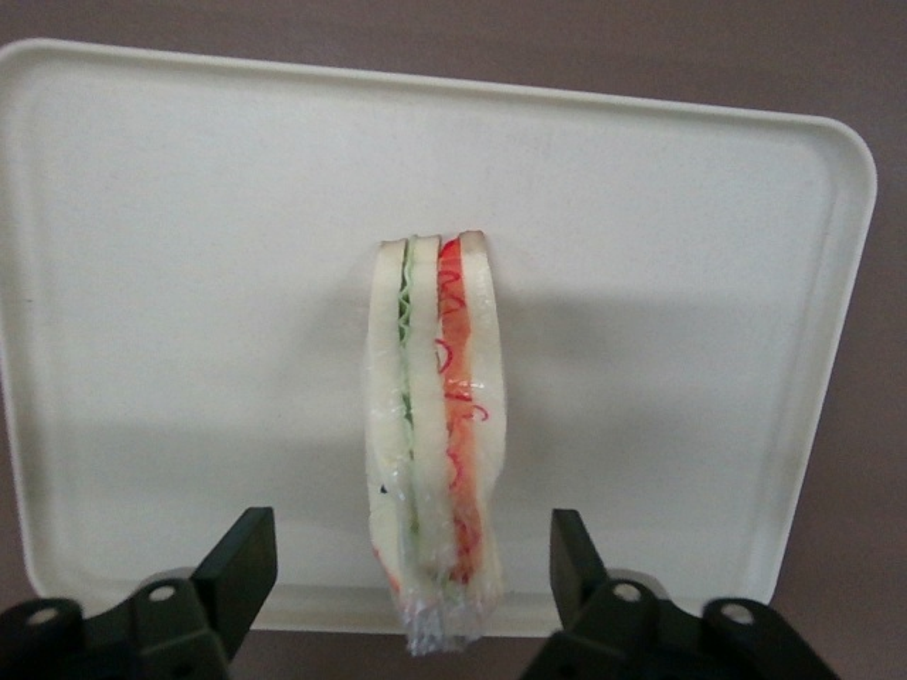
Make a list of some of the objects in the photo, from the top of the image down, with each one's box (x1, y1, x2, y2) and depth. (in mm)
white tray: [0, 41, 876, 635]; 240 mm
wrapped sandwich: [366, 231, 506, 654]; 198 mm

